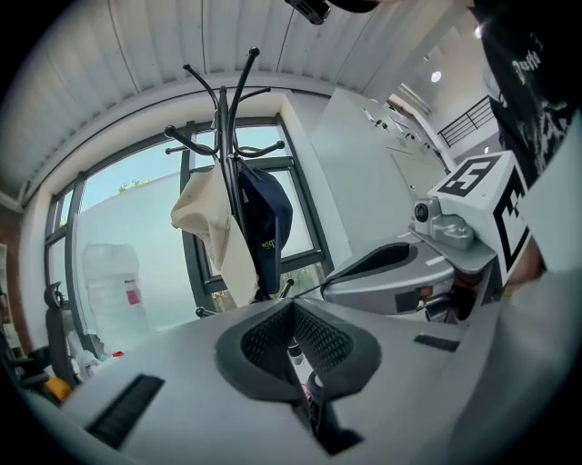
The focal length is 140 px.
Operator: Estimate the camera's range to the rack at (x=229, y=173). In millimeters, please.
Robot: About 239 mm
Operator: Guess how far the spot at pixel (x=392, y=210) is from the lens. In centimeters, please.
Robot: About 45.6 cm
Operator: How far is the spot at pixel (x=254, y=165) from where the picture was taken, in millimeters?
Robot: About 1018 mm
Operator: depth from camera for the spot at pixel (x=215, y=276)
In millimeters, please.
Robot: About 805 mm
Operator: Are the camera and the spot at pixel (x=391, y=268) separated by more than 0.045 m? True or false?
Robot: True
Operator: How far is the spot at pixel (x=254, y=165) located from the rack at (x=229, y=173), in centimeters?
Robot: About 90.4 cm
